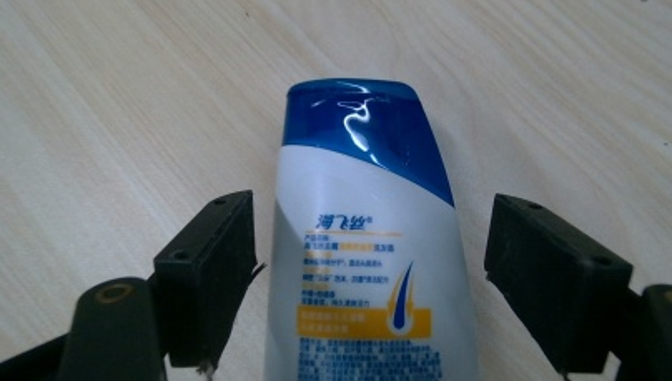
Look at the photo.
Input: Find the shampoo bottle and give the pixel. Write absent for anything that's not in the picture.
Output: [366, 257]
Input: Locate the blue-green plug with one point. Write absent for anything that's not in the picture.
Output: absent
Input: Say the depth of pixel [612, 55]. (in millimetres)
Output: 141 mm
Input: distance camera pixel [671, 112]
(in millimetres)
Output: 136 mm
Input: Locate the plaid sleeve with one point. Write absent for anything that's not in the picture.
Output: absent
